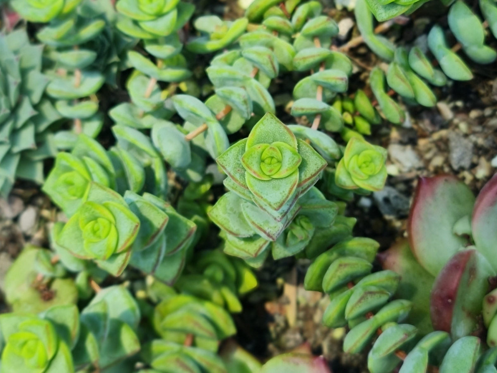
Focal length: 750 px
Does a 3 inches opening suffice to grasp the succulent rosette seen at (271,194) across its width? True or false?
true
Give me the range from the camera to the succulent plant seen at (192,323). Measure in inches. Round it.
10 inches
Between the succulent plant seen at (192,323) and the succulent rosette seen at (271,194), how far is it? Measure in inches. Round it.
3 inches
